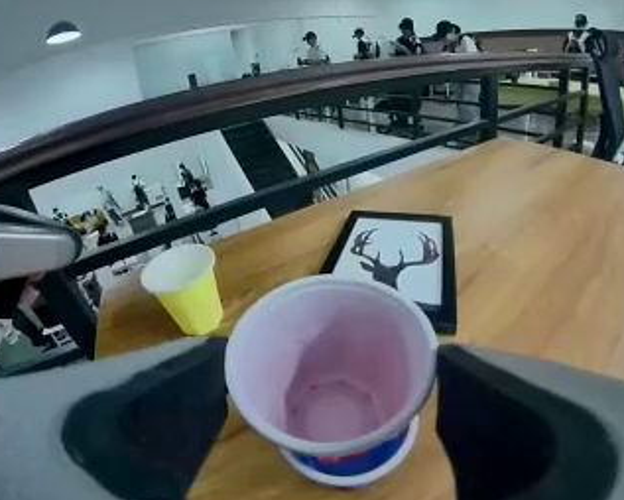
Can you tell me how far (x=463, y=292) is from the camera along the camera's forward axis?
1.009 ft

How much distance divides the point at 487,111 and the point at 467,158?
0.413m

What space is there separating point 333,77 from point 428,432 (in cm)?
59.3

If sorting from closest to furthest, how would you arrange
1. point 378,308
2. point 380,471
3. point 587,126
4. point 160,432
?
point 160,432 < point 378,308 < point 380,471 < point 587,126

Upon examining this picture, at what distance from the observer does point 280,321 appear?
11.2 cm

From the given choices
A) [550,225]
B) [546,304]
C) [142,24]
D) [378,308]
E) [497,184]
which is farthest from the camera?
[142,24]

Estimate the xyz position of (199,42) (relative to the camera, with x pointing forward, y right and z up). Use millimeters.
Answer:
(4332, -2067, 3613)

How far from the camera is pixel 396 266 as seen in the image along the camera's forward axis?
349 mm

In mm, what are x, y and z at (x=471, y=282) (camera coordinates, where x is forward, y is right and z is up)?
(316, 180, -41)

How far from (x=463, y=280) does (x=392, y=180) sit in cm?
30.6

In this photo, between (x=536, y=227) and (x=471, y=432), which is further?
(x=536, y=227)

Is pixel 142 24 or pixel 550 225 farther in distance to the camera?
pixel 142 24

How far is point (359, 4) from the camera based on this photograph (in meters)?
4.627

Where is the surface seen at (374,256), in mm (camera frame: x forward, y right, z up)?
(369, 78, -10)

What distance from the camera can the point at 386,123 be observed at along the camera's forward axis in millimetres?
3341

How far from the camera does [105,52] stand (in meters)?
3.729

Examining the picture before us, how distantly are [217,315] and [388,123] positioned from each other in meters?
3.567

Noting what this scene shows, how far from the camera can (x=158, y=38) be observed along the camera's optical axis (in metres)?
3.985

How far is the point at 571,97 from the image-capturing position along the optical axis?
1.271m

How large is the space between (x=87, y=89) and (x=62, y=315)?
554.6cm

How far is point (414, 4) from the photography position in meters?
4.408

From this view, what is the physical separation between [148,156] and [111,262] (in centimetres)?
441.4
